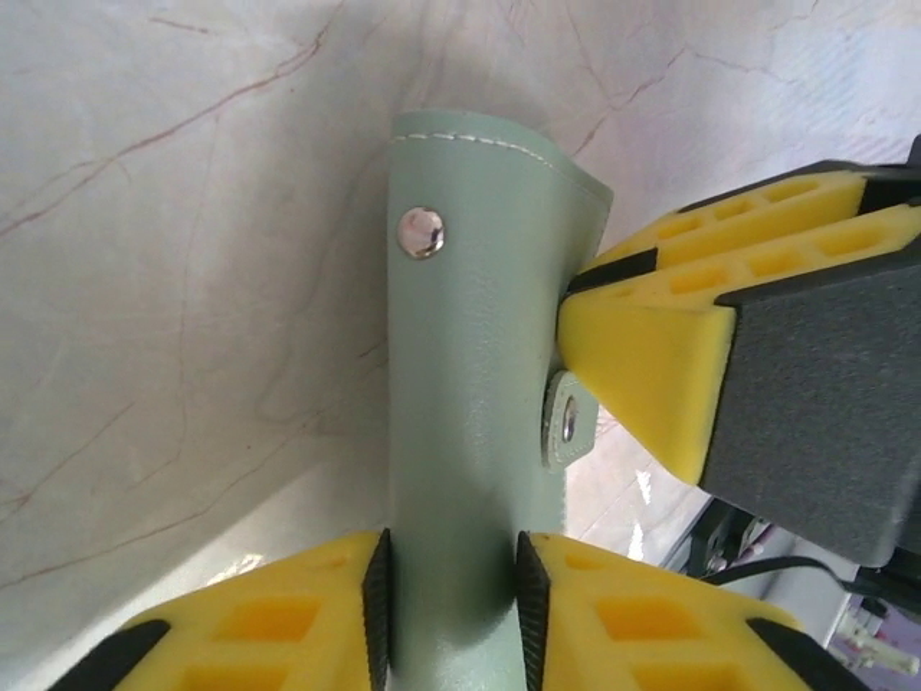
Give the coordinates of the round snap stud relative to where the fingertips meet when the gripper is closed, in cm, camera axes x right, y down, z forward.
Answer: (-0.5, -5.0, -1.8)
